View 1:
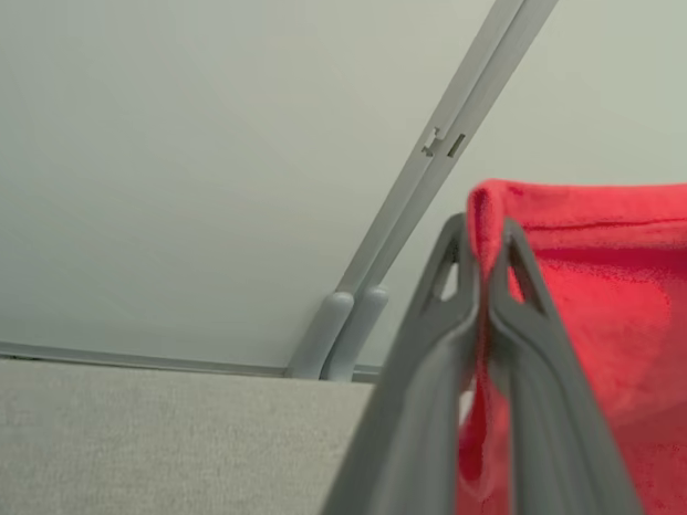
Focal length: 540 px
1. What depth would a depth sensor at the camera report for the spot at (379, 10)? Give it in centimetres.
49.9
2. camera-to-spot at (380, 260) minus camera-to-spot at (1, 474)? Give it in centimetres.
45.3
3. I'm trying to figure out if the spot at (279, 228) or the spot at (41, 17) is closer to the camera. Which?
spot at (41, 17)
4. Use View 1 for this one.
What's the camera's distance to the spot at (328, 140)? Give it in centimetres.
59.6
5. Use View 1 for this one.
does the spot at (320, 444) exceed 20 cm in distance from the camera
Yes.
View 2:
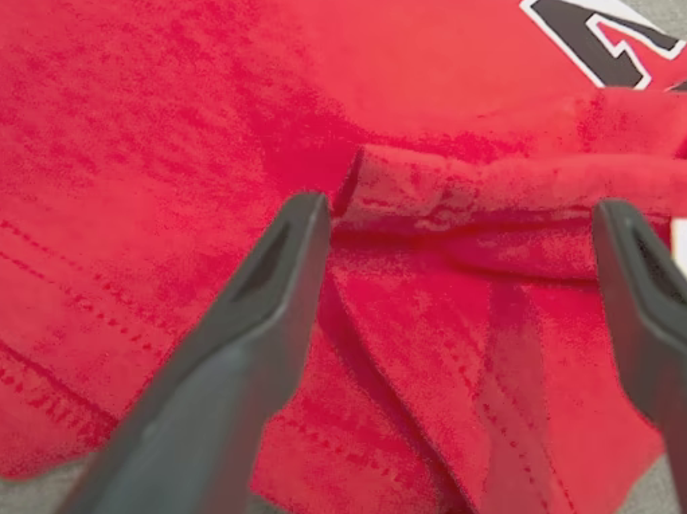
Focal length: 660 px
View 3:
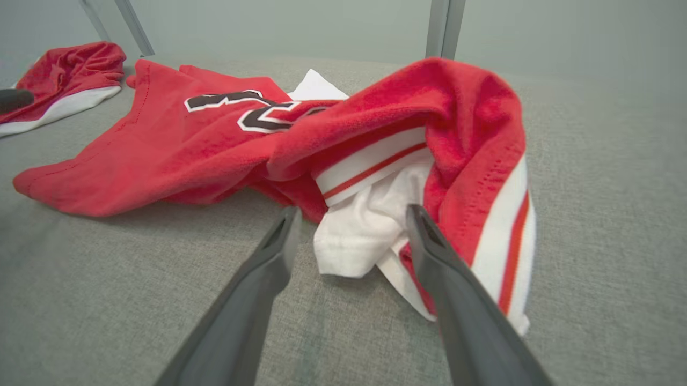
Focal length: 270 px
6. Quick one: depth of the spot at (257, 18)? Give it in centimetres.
68.9
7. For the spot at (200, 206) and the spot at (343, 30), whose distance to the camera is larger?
spot at (343, 30)
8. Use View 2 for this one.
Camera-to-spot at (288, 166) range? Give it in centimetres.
13.1
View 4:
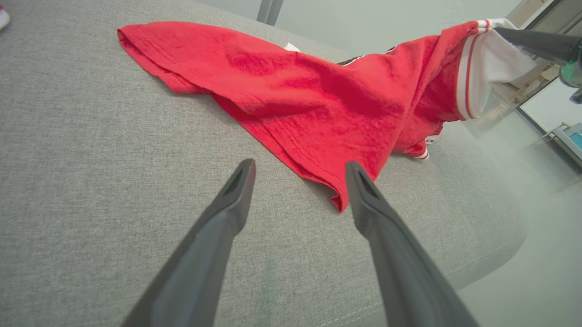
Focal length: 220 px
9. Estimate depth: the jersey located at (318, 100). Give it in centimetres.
22.4
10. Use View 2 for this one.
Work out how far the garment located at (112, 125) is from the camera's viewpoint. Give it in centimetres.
12.8
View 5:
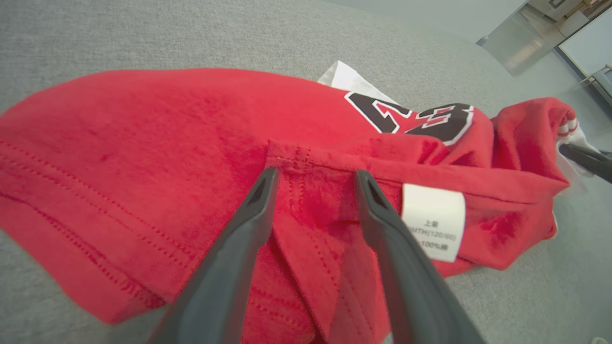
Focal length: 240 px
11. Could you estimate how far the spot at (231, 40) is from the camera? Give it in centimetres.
16.9
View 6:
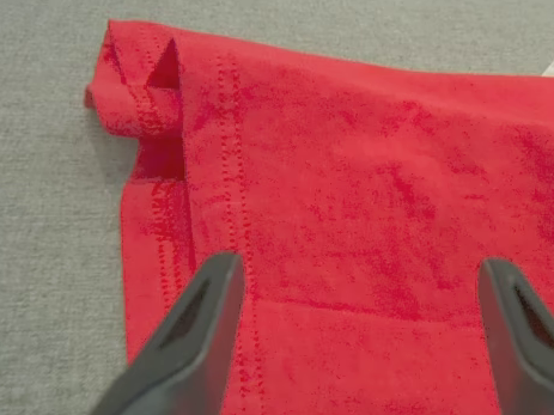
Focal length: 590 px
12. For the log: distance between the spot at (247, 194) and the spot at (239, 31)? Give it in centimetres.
13.0
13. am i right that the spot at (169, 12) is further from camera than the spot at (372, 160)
Yes.
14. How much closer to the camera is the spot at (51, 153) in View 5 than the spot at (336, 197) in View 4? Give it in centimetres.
13.3
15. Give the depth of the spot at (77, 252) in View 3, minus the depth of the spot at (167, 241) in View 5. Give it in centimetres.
11.0
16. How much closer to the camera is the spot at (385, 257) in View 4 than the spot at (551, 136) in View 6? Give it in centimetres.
10.7
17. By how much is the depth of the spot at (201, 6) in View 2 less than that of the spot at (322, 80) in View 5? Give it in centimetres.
4.4
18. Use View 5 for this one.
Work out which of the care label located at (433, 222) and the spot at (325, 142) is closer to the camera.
care label located at (433, 222)
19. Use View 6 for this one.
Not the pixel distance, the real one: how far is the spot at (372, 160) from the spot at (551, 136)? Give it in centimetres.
5.5
